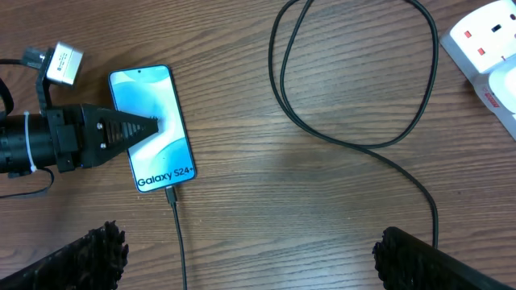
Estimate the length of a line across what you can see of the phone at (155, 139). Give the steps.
True size: about 16.2 cm
Edge pixels: (137, 68), (167, 185)
Apparent size = sqrt((167 - 137)^2 + (185 - 68)^2) = 121 px
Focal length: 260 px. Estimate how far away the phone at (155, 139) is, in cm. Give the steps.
Distance from the camera = focal length * true size / apparent size = 260 * 16.2 / 121 = 34.8 cm
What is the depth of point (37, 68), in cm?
27.0
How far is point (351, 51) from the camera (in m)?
0.311
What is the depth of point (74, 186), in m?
0.395
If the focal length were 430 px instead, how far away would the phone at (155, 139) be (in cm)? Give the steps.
Distance from the camera = focal length * true size / apparent size = 430 * 16.2 / 121 = 57.6 cm
